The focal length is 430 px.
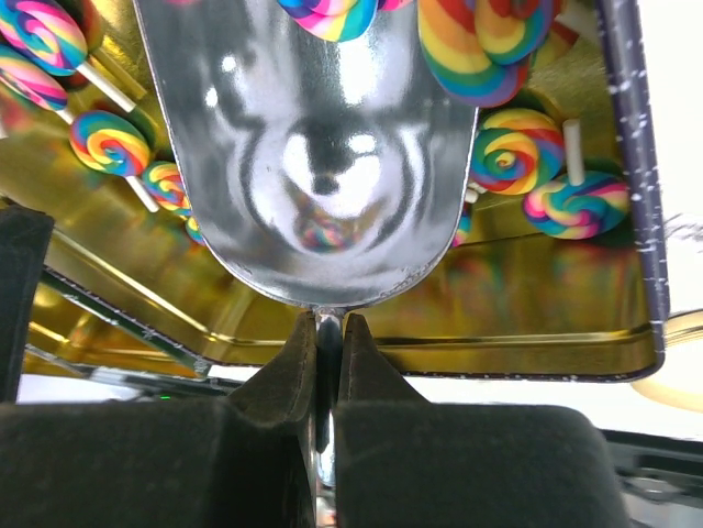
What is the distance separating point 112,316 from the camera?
169mm

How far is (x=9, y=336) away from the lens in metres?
0.14

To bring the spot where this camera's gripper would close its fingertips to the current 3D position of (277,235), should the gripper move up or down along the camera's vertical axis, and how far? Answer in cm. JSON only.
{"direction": "up", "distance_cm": 2.7}

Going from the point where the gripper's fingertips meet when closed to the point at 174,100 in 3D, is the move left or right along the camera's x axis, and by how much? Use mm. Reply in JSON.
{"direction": "left", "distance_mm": 31}

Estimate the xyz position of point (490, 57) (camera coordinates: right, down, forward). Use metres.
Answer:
(0.026, -0.039, 0.080)

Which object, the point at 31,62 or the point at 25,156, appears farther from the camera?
the point at 25,156

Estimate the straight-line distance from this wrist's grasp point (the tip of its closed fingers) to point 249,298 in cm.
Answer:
8.1

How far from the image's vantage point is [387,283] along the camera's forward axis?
4.08 inches

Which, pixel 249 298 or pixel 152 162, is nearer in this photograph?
pixel 152 162

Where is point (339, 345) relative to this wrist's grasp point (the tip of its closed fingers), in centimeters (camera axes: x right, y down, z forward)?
(0.2, 0.1, -3.8)

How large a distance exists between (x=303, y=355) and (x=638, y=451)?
296mm

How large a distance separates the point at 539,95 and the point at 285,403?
3.51 inches

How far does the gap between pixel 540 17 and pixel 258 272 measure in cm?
7.7

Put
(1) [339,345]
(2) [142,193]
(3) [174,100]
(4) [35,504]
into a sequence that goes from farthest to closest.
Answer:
(2) [142,193] → (1) [339,345] → (3) [174,100] → (4) [35,504]

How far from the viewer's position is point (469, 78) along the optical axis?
0.08 meters

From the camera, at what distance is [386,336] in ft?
0.54

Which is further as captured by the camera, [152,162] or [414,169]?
[152,162]

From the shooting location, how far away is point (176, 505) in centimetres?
3.0

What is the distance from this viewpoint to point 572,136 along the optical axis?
0.11 metres

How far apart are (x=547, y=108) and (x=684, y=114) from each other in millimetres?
31

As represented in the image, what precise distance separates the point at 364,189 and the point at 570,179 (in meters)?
0.06

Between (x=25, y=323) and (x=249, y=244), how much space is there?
0.316ft

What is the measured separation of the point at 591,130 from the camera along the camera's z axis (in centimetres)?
10.6

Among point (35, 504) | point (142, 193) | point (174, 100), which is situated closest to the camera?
point (35, 504)

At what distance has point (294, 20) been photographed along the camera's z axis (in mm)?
78

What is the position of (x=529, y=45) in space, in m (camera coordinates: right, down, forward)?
(0.032, -0.041, 0.079)

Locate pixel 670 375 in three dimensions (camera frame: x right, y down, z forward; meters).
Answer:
(0.146, 0.050, 0.197)
